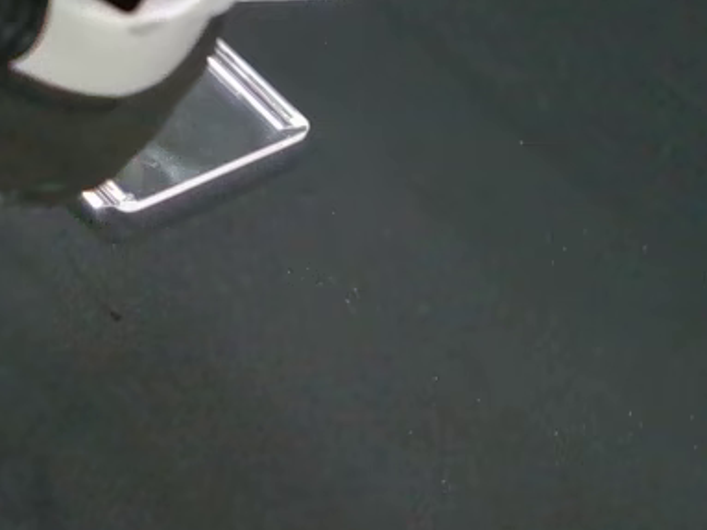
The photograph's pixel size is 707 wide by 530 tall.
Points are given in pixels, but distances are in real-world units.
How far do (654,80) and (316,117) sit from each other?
0.194 metres

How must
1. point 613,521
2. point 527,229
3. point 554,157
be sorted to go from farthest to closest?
point 554,157
point 527,229
point 613,521

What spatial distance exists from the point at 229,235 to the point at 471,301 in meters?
0.089

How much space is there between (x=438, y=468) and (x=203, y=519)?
0.261 feet

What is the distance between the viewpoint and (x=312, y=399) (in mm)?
343

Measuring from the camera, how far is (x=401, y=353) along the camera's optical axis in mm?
370

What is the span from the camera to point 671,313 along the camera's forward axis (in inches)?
17.22

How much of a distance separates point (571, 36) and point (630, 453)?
0.240 metres

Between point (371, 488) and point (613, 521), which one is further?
point (613, 521)

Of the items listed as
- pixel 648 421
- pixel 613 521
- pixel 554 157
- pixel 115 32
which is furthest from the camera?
pixel 554 157

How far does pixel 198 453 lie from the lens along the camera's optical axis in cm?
31.5

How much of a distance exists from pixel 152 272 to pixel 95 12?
0.256 meters

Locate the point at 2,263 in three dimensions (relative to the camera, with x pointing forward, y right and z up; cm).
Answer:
(33.3, -10.5, 0.1)

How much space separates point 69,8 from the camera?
0.331 feet

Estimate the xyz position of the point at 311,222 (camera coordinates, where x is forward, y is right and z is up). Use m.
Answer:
(0.396, -0.015, 0.015)

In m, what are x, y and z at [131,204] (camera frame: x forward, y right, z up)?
(0.363, -0.072, 0.020)

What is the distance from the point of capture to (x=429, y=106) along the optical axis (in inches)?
18.42

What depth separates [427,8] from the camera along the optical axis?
51.7 cm

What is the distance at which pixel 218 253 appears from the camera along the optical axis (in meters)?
0.369

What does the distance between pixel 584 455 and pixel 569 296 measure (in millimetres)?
72

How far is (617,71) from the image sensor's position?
0.542 m

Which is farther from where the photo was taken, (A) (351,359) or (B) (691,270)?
(B) (691,270)
